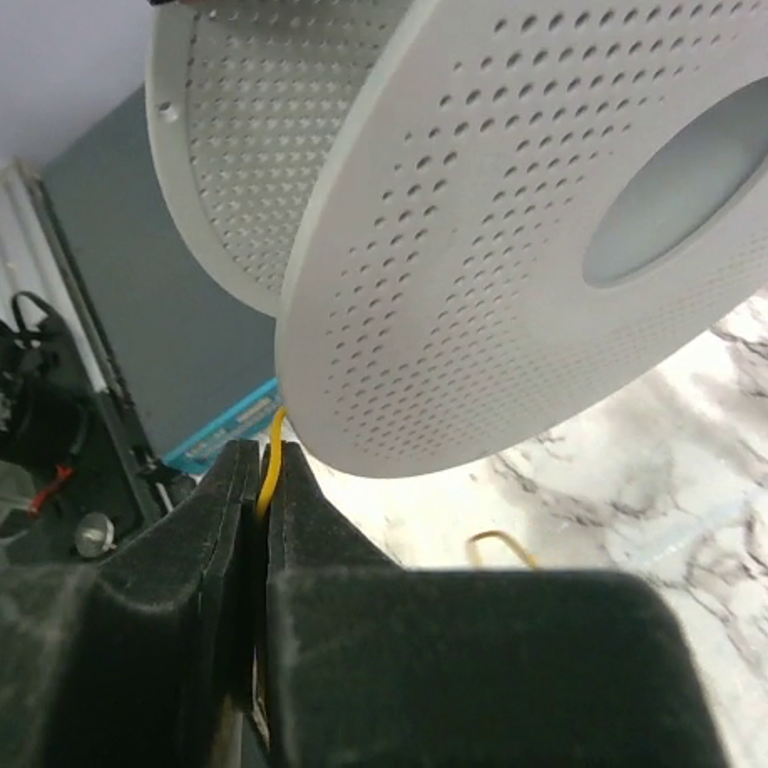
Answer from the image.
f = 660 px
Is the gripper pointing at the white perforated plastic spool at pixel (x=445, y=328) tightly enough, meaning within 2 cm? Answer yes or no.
no
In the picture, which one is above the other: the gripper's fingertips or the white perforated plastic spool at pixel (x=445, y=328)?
the white perforated plastic spool at pixel (x=445, y=328)
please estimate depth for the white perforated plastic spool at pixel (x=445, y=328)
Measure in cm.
12.7
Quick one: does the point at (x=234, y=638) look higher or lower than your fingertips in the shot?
lower
